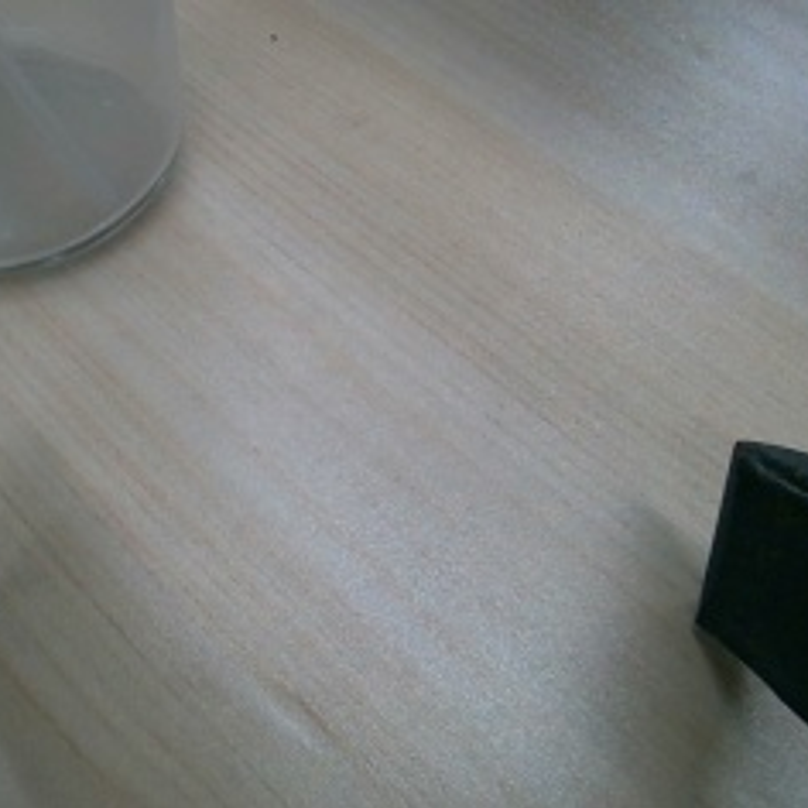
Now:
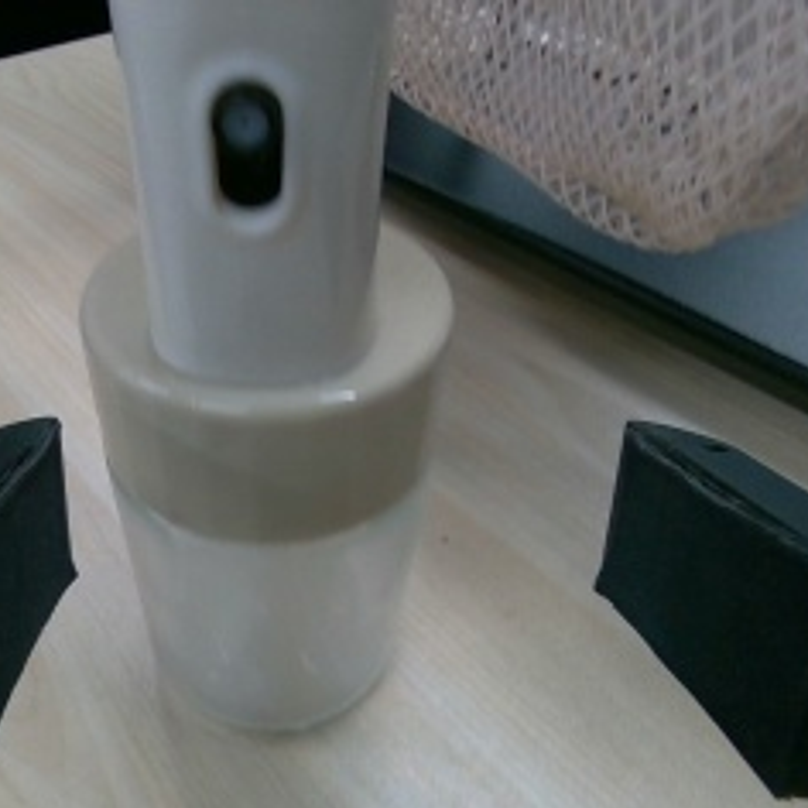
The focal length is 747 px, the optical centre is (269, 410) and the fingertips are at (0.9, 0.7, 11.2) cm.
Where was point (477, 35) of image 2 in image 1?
out of view
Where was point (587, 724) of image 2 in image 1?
[455, 242]
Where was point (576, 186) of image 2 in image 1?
out of view
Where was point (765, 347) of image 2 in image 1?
out of view
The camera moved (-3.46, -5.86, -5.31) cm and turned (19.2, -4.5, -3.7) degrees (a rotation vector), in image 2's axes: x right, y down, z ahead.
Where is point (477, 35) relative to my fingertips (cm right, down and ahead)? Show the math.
In image 1: out of view, so can't triangulate
Depth ~ 21.2 cm
Right of the camera = (x - centre x) * depth / focal length = (477 - 269) * 21.2 / 747 = 5.9 cm
Down from the camera = (y - centre y) * depth / focal length = (35 - 410) * 21.2 / 747 = -10.6 cm
Offset = (right, down, depth) - fingertips = (5.9, -10.6, 21.2) - (0.9, 0.7, 11.2) = (5.0, -11.3, 10.0) cm
Between the fingers? no
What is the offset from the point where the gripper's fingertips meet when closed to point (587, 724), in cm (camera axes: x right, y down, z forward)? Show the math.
In image 1: (455, 242)
Lens distortion: small
With the camera's turn undone = (455, 242) rotated by (-19.2, 4.5, 3.7) degrees = (518, 509)
Disparity in y = 509 - 724 = -215 px
Pixels from centre = 509 - 410 = 99 px
Depth = (focal length * move down - pixels from centre * move ahead) / disparity = (747 * (-5.86) - 99 * (-5.31)) / (-215) = (-4377.42 - (-525.69)) / (-215) = -3851.73 / (-215) = 17.9 cm
Right of the camera = (x - centre x) * depth / focal length = (587 - 269) * 17.9 / 747 = 7.6 cm
Down from the camera = (y - centre y) * depth / focal length = (724 - 410) * 17.9 / 747 = 7.5 cm
Offset = (right, down, depth) - fingertips = (7.6, 7.5, 17.9) - (0.9, 0.7, 11.2) = (6.7, 6.8, 6.7) cm
Between the fingers? no
